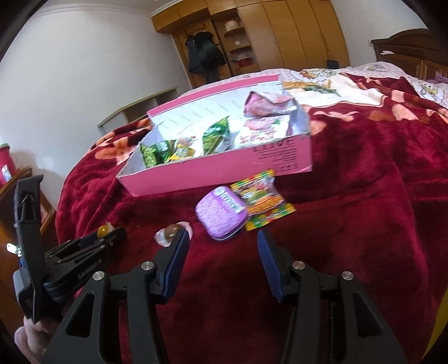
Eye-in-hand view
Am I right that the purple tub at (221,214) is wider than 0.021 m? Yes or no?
Yes
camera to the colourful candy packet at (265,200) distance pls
Roughly 17.0 cm
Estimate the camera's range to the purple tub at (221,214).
Roughly 17.9 cm
